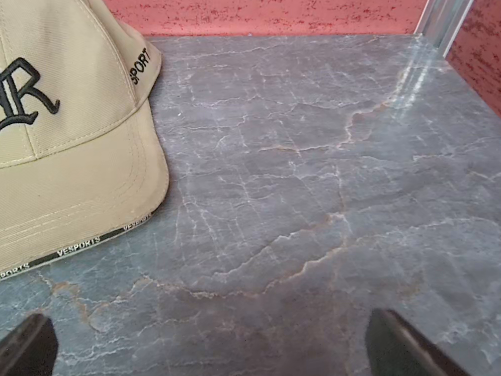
**For the spot at x=496, y=23 and the tan cap at x=24, y=118, whose distance to the camera is larger?**
spot at x=496, y=23

**Distance of the spot at x=293, y=353 from the lens? (Unit: millimeters) A rough figure will do.**
191

**What's the camera's distance to the spot at x=216, y=130? (Unit: millimeters) A rough figure will do.**
290

**How far does the camera sit from the spot at x=91, y=269? (Unit: millimeters) A rough figure will do.**
203

**What depth does the camera see the spot at x=316, y=113 at? (Unit: millimeters) A rough figure will do.**
314

**How far from the camera would you say the spot at x=416, y=288 is? (Unit: millimeters) A rough figure will do.**
221

